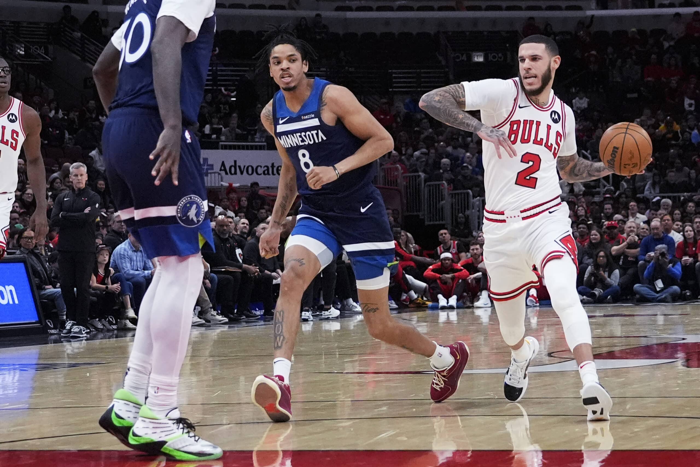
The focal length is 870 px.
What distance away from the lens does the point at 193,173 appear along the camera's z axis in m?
3.58

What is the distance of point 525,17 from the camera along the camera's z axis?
98.8 feet

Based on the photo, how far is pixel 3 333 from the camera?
34.8ft

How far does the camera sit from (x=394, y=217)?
18.8m

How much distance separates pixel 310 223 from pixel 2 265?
6.86 meters

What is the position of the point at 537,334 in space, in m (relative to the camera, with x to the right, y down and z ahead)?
(2.02, 1.09, 9.32)

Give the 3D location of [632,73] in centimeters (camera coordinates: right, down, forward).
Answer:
(924, -524, 2836)

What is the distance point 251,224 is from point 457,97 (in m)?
12.6

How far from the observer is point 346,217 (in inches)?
201

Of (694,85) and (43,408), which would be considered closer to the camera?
(43,408)

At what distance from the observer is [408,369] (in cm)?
665

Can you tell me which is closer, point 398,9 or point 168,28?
point 168,28

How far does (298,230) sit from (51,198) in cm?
1030

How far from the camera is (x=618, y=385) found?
524cm

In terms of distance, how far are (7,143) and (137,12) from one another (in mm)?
4126

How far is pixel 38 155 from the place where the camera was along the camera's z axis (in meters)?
7.26

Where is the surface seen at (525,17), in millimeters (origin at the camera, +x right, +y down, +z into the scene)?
(6093, -7524, 30156)

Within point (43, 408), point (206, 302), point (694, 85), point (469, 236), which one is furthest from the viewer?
point (694, 85)

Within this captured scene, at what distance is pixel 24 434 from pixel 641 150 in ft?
12.6

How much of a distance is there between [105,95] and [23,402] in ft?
7.29

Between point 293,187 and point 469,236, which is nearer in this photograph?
point 293,187

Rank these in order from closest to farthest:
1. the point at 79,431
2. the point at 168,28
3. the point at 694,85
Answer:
the point at 168,28 → the point at 79,431 → the point at 694,85

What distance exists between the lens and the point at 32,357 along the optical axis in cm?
830
